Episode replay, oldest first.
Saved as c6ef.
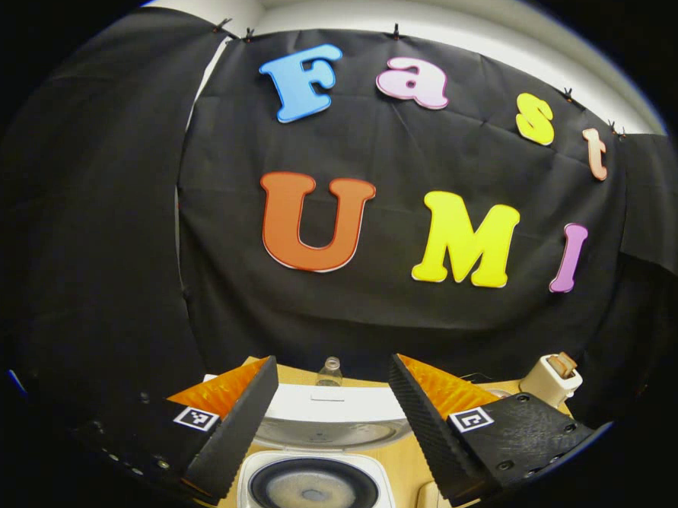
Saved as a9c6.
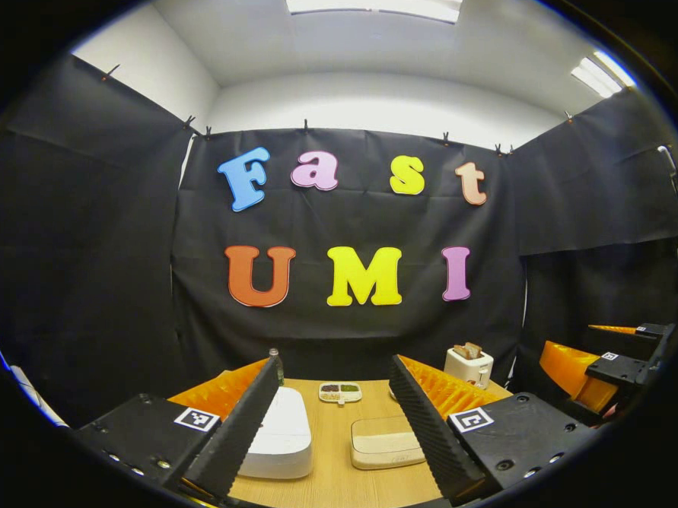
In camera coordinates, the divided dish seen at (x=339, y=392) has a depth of 73.5 centimetres.
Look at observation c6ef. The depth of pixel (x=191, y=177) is 60.1 centimetres.
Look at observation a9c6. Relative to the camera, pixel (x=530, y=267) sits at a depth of 96.2 centimetres.
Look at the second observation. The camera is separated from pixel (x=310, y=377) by 95.7 centimetres.
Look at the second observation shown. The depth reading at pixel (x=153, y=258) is 80.2 centimetres.
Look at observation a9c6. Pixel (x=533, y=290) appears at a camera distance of 92.0 centimetres.
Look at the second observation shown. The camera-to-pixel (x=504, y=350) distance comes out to 96.0 centimetres.
